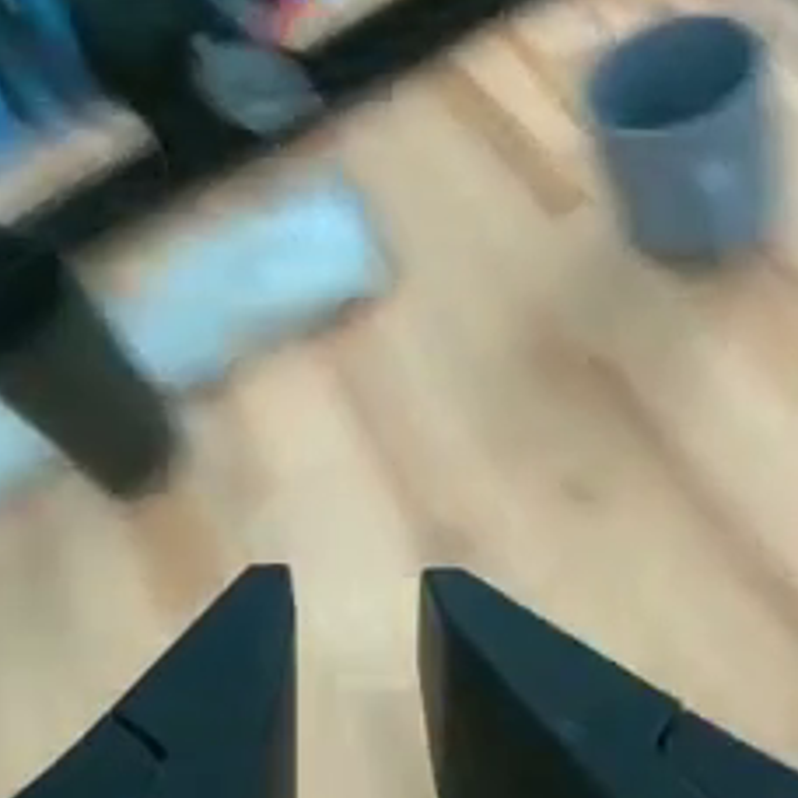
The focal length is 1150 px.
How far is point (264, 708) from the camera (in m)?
0.075
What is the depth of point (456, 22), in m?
0.772
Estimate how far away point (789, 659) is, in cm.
43.1
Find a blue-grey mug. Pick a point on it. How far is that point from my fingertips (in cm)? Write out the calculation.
Where the fingertips would meet: pixel (385, 612), depth ≈ 10.9 cm
Blue-grey mug: pixel (680, 78), depth ≈ 54.0 cm
Forward = object depth − fingertip depth = 54.0 − 10.9 = 43.1 cm
Right of the fingertips ≈ 18.2 cm
Down from the fingertips ≈ -17.9 cm
Distance = √(forward² + right² + down²) = √(43.1² + 18.2² + (-17.9)²) = 50.1 cm
